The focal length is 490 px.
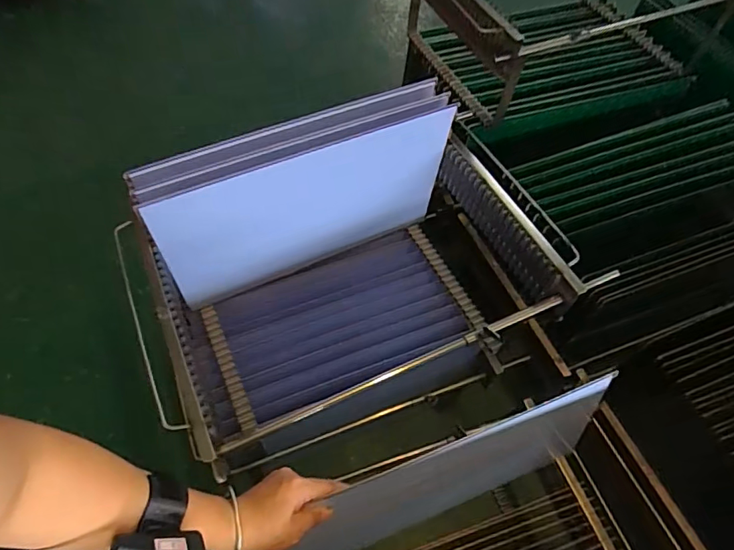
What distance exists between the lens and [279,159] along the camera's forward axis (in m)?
0.667

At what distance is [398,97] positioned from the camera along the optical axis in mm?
743

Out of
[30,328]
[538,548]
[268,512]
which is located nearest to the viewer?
[268,512]

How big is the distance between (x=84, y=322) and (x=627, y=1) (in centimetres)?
161.2

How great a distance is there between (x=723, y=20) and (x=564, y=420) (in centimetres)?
94.0

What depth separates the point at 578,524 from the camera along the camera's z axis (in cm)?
72.6

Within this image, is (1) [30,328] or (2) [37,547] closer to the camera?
(2) [37,547]

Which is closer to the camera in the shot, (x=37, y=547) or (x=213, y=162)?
(x=37, y=547)

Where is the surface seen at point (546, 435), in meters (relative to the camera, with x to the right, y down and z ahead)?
(0.265, 0.240, 0.758)

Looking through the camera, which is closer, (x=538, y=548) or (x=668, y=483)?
(x=538, y=548)

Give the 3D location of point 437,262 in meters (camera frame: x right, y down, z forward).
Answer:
(0.130, -0.023, 0.938)

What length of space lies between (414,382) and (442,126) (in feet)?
1.465

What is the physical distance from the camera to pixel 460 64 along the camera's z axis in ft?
3.528

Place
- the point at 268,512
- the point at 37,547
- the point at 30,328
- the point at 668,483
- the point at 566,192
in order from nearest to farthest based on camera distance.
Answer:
the point at 37,547 → the point at 268,512 → the point at 668,483 → the point at 566,192 → the point at 30,328

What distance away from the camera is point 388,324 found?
869 millimetres

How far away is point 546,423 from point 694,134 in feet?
2.184

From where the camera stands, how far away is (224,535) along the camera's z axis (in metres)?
0.449

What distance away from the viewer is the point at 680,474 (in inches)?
30.90

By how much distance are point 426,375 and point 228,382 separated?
14.13 inches

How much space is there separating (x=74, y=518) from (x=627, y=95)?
48.54 inches

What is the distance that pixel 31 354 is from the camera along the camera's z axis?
1043mm

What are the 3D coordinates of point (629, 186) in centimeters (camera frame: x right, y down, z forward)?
(47.8, -16.3, 94.0)

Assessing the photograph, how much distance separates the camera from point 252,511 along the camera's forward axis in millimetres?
468
